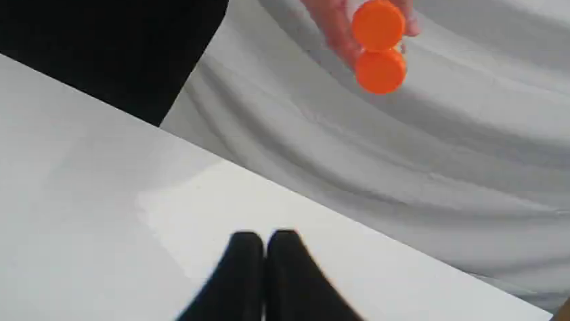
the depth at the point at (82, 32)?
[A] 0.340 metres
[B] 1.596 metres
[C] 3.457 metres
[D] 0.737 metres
[D]

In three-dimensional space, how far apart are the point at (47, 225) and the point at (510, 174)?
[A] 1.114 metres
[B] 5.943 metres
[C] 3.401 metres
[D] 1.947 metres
[A]

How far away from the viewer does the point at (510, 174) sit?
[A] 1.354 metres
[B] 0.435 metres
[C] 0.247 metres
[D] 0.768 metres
[A]

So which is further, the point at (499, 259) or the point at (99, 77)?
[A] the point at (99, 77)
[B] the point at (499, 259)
[B]

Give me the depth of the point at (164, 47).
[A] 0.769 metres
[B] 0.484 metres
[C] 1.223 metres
[A]

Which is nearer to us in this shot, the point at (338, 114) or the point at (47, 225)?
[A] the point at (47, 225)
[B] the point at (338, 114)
[A]

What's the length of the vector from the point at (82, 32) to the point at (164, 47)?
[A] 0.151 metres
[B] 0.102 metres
[B]

